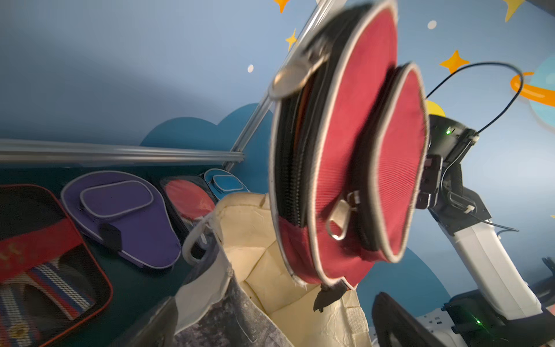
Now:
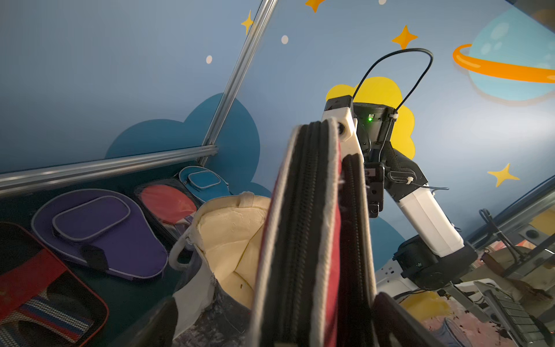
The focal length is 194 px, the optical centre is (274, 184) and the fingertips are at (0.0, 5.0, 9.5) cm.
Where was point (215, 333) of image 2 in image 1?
[220, 339]
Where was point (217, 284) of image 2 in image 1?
[233, 276]
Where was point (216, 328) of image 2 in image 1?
[223, 331]
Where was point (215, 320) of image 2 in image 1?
[223, 321]
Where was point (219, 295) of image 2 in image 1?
[233, 290]
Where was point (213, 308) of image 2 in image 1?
[223, 307]
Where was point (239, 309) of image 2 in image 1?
[253, 312]
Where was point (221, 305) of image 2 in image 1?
[234, 302]
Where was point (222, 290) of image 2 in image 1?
[237, 285]
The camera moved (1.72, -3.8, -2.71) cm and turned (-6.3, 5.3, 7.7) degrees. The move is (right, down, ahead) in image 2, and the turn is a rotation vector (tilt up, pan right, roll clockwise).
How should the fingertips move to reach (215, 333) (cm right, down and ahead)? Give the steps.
Match in image 1: (220, 339)
Lens distortion: small, but non-square pixels can throw off triangulation
Depth by eye ≈ 25.0 cm
Right of the camera ≈ -7.6 cm
Down from the camera ≈ 18.0 cm
Offset = (right, down, depth) − fingertips = (-7.6, 18.0, 25.0) − (0.0, 5.0, 9.5) = (-7.6, 13.0, 15.5) cm
Between the fingers? no
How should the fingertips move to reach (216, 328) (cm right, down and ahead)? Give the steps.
Match in image 1: (223, 331)
Lens distortion: small, but non-square pixels can throw off triangulation
Depth by eye ≈ 24.5 cm
Right of the camera ≈ -7.3 cm
Down from the camera ≈ 16.9 cm
Offset = (right, down, depth) − fingertips = (-7.3, 16.9, 24.5) − (0.0, 5.0, 9.5) = (-7.3, 11.9, 15.0) cm
Between the fingers? no
